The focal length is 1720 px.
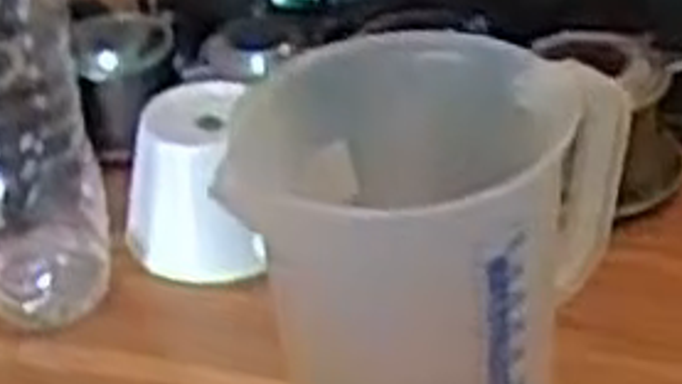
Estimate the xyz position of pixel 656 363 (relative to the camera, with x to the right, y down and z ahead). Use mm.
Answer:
(131, 71, 716)

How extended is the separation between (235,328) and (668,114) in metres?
0.240

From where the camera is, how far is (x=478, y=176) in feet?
2.154

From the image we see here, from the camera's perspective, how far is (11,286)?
77.0 centimetres

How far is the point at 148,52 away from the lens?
0.903 meters

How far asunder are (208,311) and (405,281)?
221 millimetres

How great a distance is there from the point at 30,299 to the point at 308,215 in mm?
255

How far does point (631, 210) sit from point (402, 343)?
0.238 m

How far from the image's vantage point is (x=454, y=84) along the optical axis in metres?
0.624

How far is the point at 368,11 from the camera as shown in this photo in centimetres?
91.6

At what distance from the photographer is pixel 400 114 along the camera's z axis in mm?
637

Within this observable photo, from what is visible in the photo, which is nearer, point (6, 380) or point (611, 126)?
point (611, 126)

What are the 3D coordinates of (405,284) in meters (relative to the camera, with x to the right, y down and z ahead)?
(0.021, 0.031, 0.574)

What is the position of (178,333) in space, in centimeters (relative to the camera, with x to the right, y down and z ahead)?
(-7.3, 6.3, 76.9)

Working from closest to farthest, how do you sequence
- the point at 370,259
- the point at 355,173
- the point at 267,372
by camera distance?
1. the point at 370,259
2. the point at 355,173
3. the point at 267,372

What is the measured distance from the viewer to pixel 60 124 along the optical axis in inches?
29.77

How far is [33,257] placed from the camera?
2.546 feet

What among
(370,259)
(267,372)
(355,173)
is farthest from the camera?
(267,372)

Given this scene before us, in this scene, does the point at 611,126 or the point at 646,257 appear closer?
the point at 611,126

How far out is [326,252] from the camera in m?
0.569

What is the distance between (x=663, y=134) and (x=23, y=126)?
0.306 m

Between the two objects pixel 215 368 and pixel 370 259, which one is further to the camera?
pixel 215 368

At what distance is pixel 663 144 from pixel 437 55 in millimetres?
251
